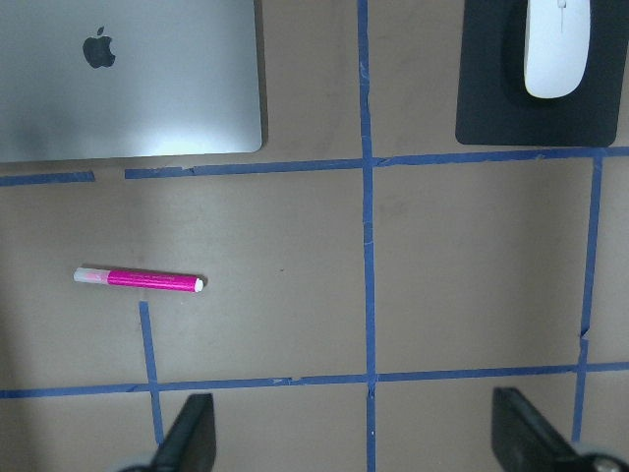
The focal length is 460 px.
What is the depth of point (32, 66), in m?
0.442
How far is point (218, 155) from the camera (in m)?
0.467
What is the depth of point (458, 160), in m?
0.470
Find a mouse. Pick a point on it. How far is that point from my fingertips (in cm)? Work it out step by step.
Where the fingertips would meet: pixel (350, 400), depth ≈ 16.0 cm
Mouse: pixel (557, 24), depth ≈ 42.1 cm
Forward = object depth − fingertip depth = 42.1 − 16.0 = 26.1 cm
Right of the fingertips ≈ 21.1 cm
Down from the fingertips ≈ -25.4 cm
Total distance = √(forward² + right² + down²) = √(26.1² + 21.1² + (-25.4)²) = 42.1 cm
